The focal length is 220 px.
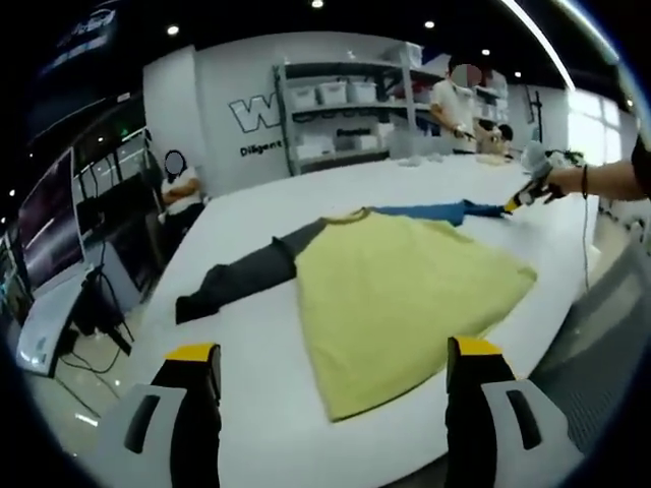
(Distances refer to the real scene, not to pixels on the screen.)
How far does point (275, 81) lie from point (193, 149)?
1.306 meters

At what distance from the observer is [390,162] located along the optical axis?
1.186 meters

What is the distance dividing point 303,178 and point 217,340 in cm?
92.5

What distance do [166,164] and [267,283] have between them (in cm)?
219.2

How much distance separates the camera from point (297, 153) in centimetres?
202.5

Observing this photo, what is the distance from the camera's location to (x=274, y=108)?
2248mm

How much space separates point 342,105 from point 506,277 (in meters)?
2.244

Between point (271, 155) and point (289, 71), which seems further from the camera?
point (271, 155)

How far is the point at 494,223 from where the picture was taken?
41.6 cm

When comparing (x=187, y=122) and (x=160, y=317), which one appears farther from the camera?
(x=187, y=122)

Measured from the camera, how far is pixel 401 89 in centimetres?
247.6

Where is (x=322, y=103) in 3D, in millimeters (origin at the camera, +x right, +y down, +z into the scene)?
(-71, -1483, 1939)

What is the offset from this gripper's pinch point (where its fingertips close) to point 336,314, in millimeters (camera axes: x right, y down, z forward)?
(11, 41, 145)

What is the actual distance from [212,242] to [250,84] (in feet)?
8.307

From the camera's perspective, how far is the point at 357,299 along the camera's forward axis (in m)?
0.287

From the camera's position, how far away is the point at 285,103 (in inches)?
68.36

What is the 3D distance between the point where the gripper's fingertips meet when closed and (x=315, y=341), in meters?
0.131

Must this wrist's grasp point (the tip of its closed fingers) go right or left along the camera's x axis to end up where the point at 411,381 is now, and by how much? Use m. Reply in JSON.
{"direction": "right", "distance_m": 0.083}

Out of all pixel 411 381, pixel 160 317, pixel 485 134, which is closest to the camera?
pixel 411 381

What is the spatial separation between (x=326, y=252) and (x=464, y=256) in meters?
0.255

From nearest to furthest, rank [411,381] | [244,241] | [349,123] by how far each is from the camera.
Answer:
[411,381] < [244,241] < [349,123]

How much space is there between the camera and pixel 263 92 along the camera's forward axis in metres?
2.107

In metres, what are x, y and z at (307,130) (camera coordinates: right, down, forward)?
(-0.283, -1.454, 2.507)

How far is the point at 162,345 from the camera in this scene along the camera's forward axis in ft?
0.762

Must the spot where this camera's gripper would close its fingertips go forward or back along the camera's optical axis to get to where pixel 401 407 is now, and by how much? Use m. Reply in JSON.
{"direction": "forward", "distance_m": 0.027}

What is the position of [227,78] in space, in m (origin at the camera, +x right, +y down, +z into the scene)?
(-1.260, -2.030, 1.856)

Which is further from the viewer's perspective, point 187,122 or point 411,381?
point 187,122
